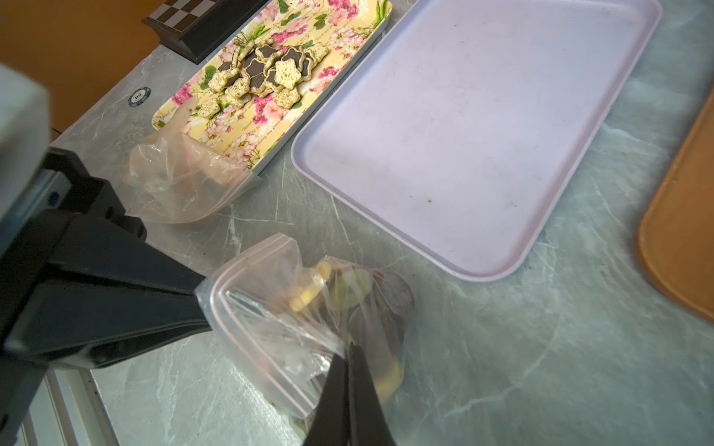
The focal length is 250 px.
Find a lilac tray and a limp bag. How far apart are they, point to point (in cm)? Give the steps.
Lilac tray: pixel (447, 141), depth ≈ 22.7 cm
Limp bag: pixel (187, 180), depth ≈ 22.3 cm
Gap across the image ≈ 23.6 cm
Depth gap = 22.7 − 22.3 = 0.4 cm
Distance = √(gap across the image² + depth gap²) = √(23.6² + 0.4²) = 23.6 cm
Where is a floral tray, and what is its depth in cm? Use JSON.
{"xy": [249, 132], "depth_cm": 30.1}
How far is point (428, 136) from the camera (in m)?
0.235
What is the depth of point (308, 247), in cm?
22.2
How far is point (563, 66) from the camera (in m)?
0.229
